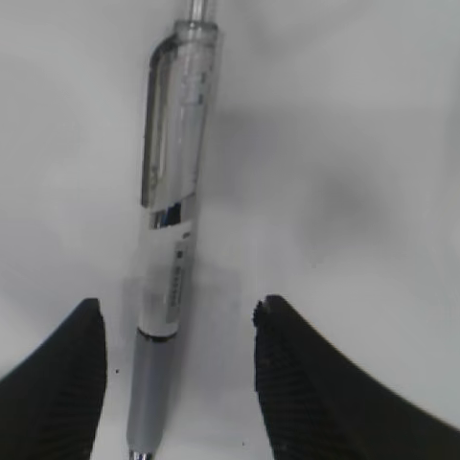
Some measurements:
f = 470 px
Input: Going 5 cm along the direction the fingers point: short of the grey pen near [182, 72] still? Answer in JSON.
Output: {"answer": false}
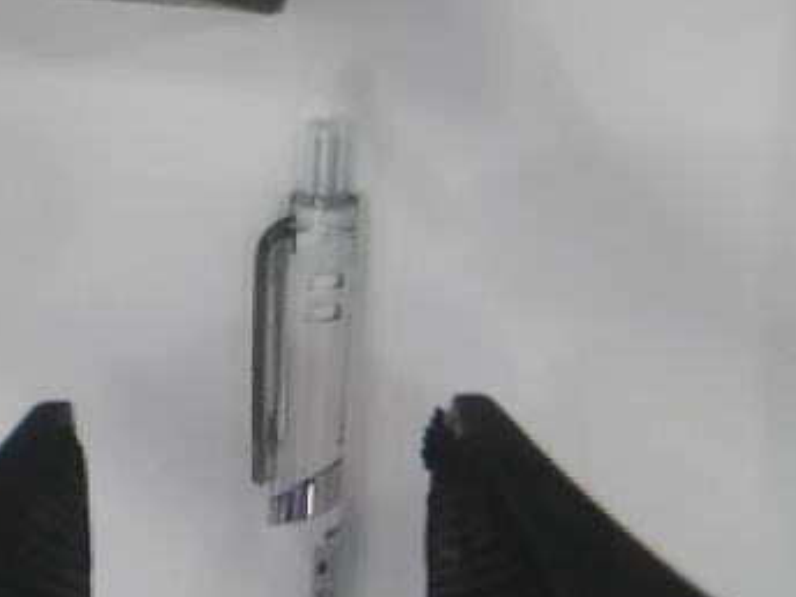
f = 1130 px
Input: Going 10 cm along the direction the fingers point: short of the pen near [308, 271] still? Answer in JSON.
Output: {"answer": false}
